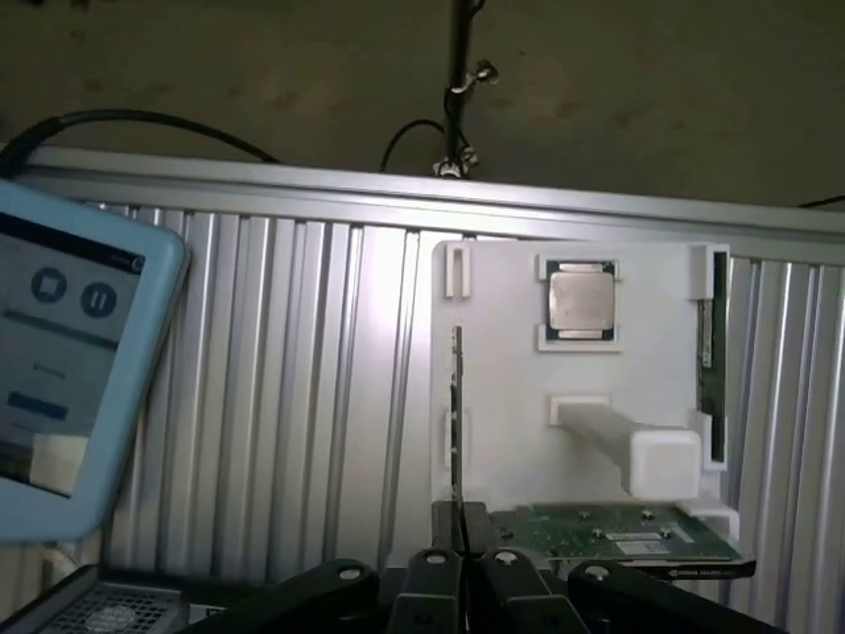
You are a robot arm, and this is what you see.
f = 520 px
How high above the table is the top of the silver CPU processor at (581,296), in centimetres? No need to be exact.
It reaches 2 centimeters.
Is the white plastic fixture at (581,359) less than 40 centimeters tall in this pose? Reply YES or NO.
YES
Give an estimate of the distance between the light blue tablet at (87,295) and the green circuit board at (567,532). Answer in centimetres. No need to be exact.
About 34 centimeters apart.
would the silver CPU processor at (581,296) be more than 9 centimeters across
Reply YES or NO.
NO
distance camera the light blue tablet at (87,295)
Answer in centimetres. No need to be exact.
It's about 34 centimeters away.
